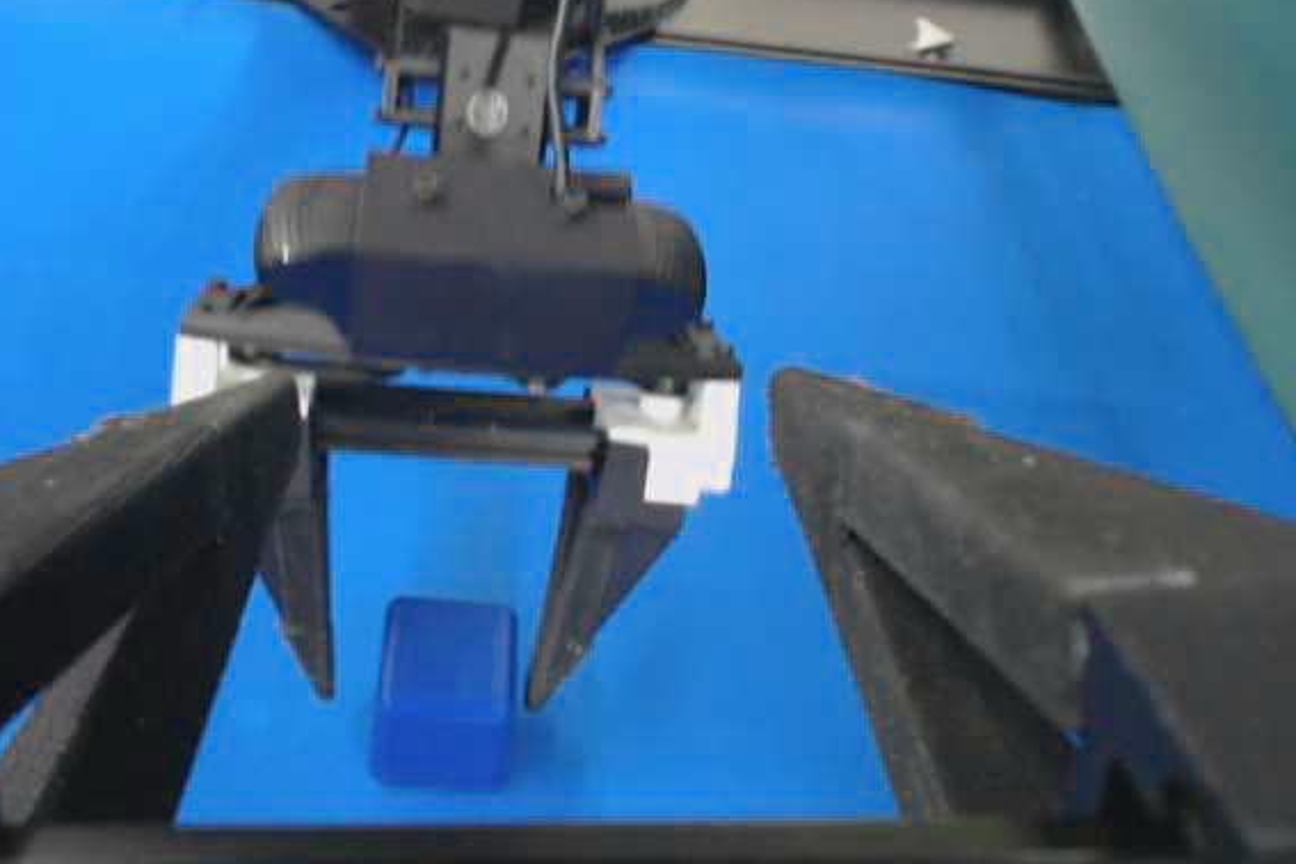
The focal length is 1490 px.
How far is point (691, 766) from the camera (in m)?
0.456
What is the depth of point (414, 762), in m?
0.425
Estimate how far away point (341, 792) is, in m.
0.429
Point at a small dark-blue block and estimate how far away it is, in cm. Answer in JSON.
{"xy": [444, 691], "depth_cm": 41.1}
